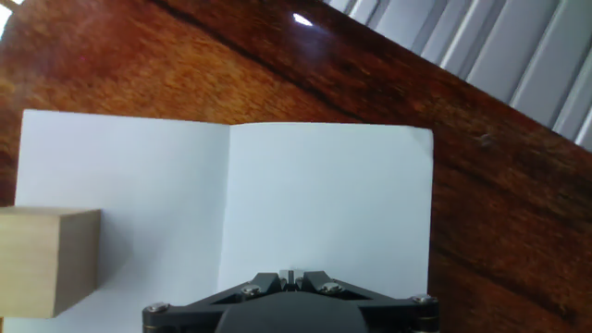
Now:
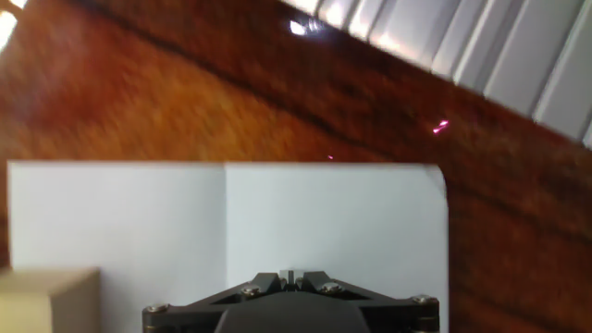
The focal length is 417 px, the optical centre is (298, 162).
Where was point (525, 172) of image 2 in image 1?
[500, 151]
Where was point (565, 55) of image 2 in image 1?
[538, 51]
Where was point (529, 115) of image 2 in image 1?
[506, 103]
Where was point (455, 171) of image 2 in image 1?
[438, 147]
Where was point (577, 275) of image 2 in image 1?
[544, 248]
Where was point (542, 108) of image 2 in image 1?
[517, 99]
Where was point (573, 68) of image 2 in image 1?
[544, 63]
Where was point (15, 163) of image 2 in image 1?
[29, 110]
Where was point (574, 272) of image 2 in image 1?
[542, 245]
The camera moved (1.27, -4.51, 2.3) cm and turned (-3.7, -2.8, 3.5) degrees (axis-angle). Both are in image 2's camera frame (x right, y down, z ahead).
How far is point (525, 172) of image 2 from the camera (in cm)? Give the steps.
Same point in image 1: (500, 151)
Lens distortion: small
With the camera's turn undone = (500, 151) rotated by (3.7, 2.8, -3.5) degrees = (525, 110)
Disparity in y = 110 - 172 = -62 px
Pixels from centre = 110 - 162 = -52 px
Depth = (focal length × move down - pixels from centre × move ahead) / disparity = (417 × (-4.51) - (-52) × 2.3) / (-62) = (-1880.67 - (-119.6)) / (-62) = -1761.07 / (-62) = 28.4 cm
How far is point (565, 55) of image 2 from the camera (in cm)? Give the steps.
Same point in image 1: (538, 51)
Lens distortion: small
With the camera's turn undone = (538, 51) rotated by (3.7, 2.8, -3.5) degrees = (563, 2)
Disparity in y = 2 - 55 = -53 px
Pixels from centre = 2 - 162 = -160 px
Depth = (focal length × move down - pixels from centre × move ahead) / disparity = (417 × (-4.51) - (-160) × 2.3) / (-53) = (-1880.67 - (-368)) / (-53) = -1512.67 / (-53) = 28.5 cm
